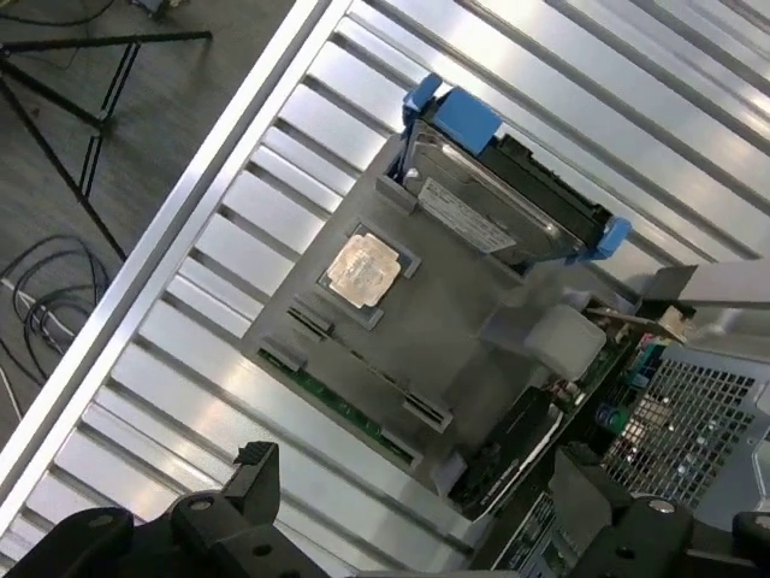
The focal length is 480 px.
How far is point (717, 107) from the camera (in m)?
0.373
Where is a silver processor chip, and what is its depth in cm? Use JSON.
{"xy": [365, 270], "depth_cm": 34.4}
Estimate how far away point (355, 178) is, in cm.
36.6
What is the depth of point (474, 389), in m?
0.361
